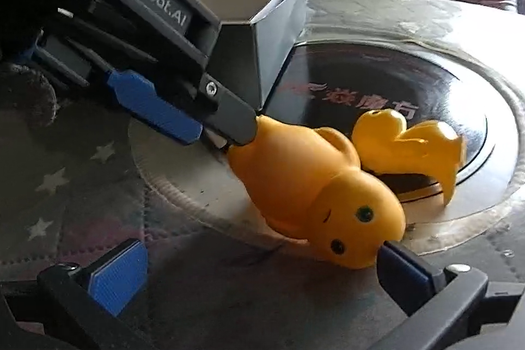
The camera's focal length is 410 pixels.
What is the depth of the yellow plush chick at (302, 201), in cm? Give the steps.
True size ≈ 5.3 cm
Edges: (271, 228), (358, 155)
Size in pixels = √((358 - 271)² + (228 - 155)²) = 114 px
Distance from the camera = focal length × true size / size in pixels = 410 × 5.3 / 114 = 19.1 cm
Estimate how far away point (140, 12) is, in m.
0.10
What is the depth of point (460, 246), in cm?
18.4
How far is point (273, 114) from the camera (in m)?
0.30
